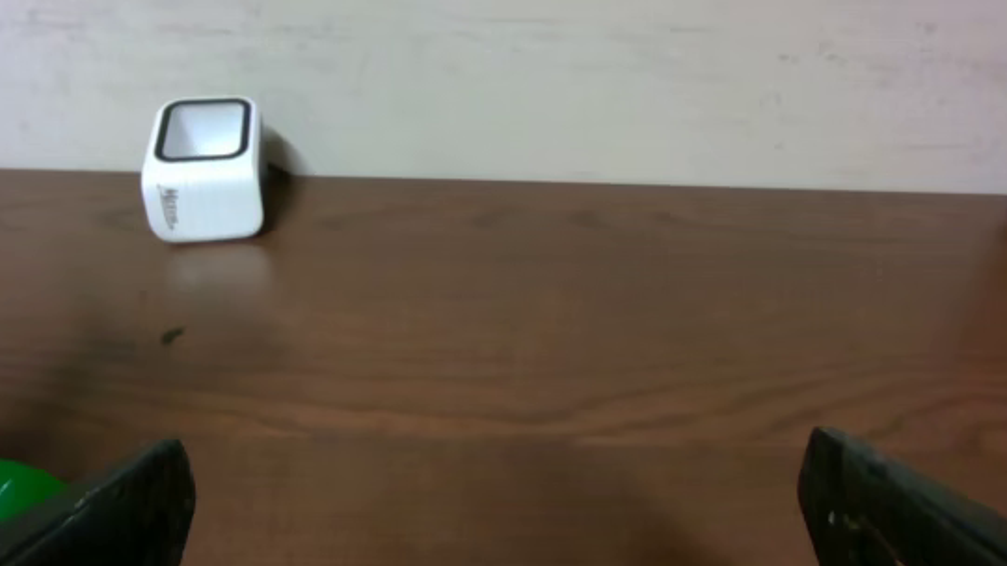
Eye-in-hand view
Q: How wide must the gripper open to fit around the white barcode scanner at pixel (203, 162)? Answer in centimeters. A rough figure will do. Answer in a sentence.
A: To grasp the white barcode scanner at pixel (203, 162), the gripper must open about 9 cm.
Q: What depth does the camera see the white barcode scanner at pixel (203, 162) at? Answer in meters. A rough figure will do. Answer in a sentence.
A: The camera is separated from the white barcode scanner at pixel (203, 162) by 0.47 m.
